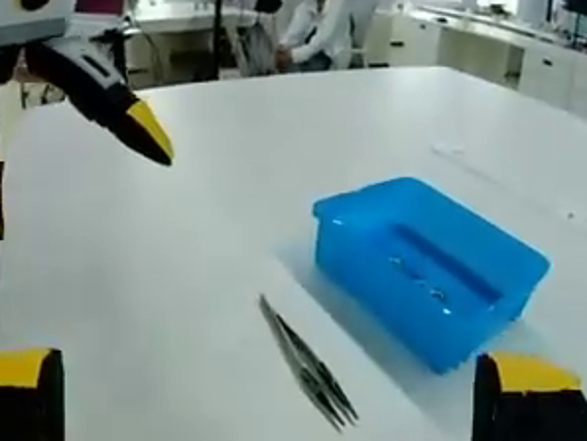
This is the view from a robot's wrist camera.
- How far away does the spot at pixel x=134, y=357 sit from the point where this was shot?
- 25.4 centimeters
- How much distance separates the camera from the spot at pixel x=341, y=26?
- 234.1 centimeters
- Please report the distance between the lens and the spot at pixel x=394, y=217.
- 40.3 centimeters
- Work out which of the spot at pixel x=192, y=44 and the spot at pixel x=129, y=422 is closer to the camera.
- the spot at pixel x=129, y=422
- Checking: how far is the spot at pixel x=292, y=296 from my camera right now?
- 32.2 centimeters
